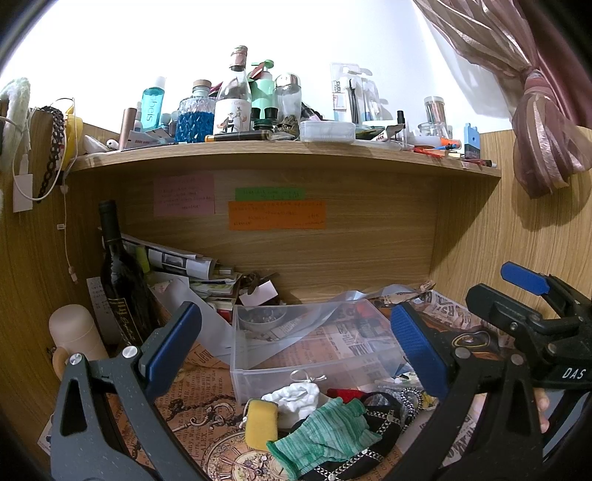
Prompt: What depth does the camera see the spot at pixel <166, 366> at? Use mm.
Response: Around 65 mm.

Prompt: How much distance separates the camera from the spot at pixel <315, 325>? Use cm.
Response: It's about 45.2 cm away.

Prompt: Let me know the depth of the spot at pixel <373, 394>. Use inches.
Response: Its depth is about 9.0 in.

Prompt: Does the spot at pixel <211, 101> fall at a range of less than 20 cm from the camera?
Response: Nope.

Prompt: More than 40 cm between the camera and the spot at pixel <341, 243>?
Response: Yep.

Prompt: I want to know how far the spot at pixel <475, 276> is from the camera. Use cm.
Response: 38.9 cm, roughly.

